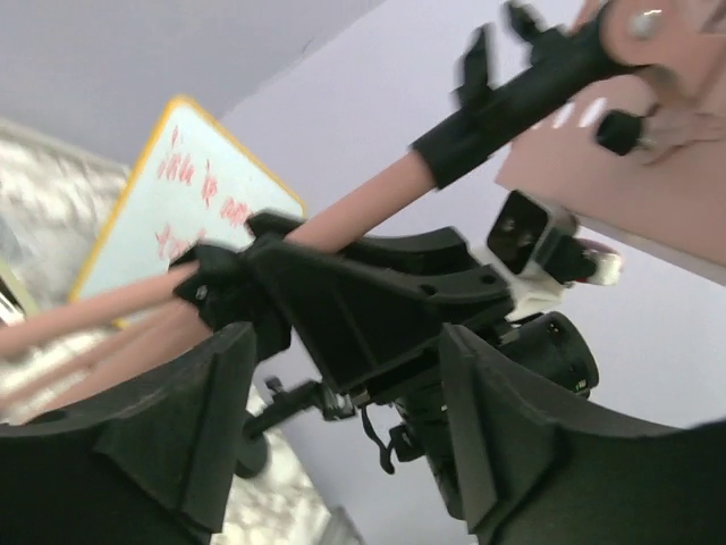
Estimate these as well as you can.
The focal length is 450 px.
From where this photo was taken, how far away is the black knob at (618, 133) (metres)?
Approximately 0.189m.
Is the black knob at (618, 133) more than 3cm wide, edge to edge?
No.
